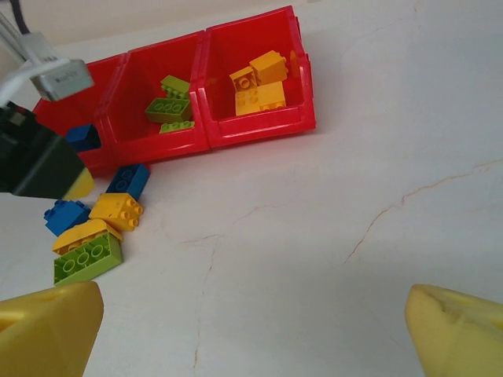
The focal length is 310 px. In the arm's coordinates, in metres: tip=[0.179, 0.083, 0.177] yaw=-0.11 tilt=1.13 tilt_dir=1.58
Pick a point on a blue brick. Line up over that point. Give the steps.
Blue brick: pixel (130, 180)
Going straight down, the gripper lands at: (310, 371)
Gap right in the image ≈ -0.190 m
Gap up in the image ≈ 0.200 m
Image right, in the arm's axes = (cos(yaw), sin(yaw)) = (cos(-0.11), sin(-0.11)) = (0.994, -0.110)
Image up, in the arm's axes = (-sin(yaw), cos(yaw)) = (0.110, 0.994)
Move = gap right · image right + gap up · image up = -0.190 · (0.994, -0.110) + 0.200 · (0.110, 0.994) = (-0.167, 0.220) m
New position = tip + move = (0.179, 0.083) + (-0.167, 0.220) = (0.012, 0.303) m
Distance to move = √((-0.167)² + 0.220²) = 0.276 m
Lined up before moving (within 0.02 m)? 0.276 ≥ 0.02, so no
